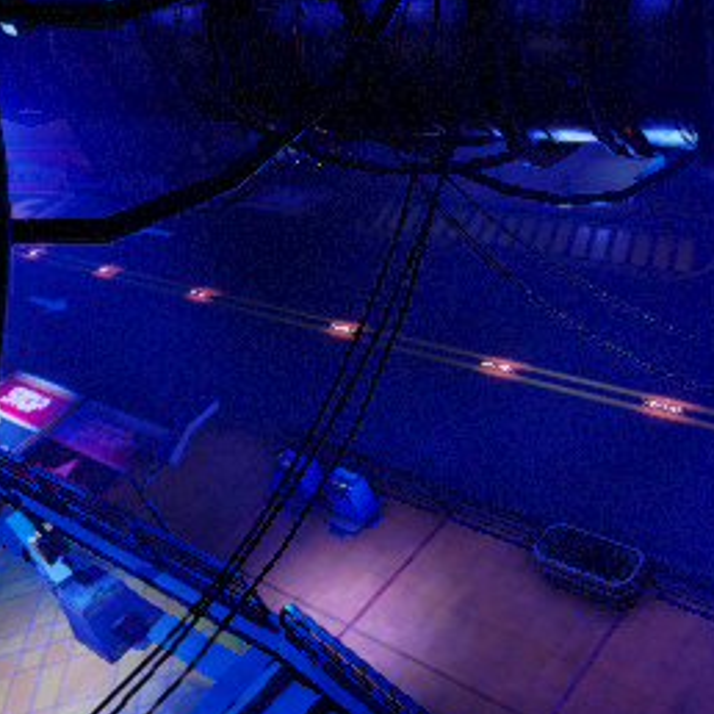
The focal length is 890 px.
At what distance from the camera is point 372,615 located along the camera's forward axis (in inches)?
721

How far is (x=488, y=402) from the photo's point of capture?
23388 mm

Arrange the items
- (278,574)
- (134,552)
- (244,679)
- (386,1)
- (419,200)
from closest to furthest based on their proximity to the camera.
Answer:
(386,1) < (244,679) < (134,552) < (278,574) < (419,200)

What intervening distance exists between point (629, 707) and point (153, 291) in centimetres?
2578

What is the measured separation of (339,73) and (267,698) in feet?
30.2

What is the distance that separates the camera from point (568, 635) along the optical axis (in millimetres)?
16204

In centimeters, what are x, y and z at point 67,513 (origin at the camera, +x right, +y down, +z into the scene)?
(-504, 289, 1637)

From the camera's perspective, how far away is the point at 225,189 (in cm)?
570

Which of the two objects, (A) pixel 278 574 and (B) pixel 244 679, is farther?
(A) pixel 278 574

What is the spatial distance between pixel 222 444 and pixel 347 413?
3583 mm

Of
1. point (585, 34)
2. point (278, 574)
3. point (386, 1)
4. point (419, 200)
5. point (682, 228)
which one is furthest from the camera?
point (419, 200)

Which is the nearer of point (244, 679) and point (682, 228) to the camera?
point (244, 679)

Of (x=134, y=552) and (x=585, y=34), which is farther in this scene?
(x=134, y=552)

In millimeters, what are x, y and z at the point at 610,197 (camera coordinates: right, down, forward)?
(2955, -1784, 10248)

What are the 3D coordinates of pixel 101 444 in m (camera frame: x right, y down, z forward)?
(-7.51, 2.82, 27.82)

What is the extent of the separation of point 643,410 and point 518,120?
14334mm

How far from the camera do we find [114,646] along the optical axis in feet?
44.6

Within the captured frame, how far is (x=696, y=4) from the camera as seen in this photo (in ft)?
21.0

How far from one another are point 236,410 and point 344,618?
9816 millimetres

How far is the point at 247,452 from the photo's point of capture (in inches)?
972

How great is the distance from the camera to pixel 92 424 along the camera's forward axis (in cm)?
2891

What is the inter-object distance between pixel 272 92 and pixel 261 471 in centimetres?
1475

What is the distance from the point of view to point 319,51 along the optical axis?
9.76 m
